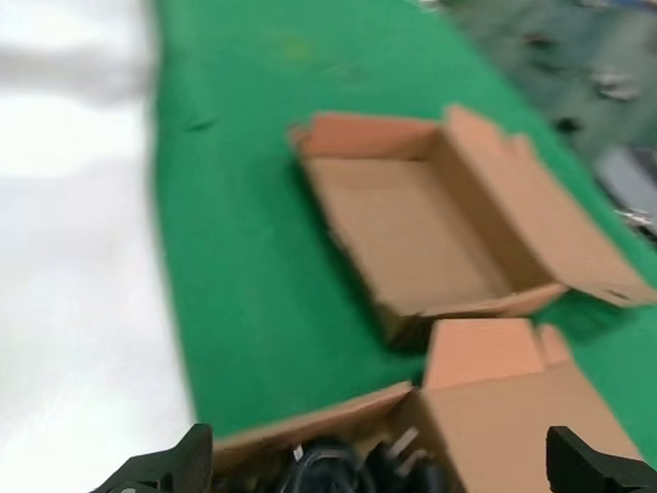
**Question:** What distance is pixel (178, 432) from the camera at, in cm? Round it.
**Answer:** Approximately 31 cm

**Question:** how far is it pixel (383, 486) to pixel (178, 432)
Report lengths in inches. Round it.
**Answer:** Approximately 5 in

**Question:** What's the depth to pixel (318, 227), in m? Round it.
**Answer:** Approximately 0.47 m

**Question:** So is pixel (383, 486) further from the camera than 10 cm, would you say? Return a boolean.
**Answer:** True

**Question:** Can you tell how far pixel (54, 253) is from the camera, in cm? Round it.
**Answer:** Approximately 36 cm

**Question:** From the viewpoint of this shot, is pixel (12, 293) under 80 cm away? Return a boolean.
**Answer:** True

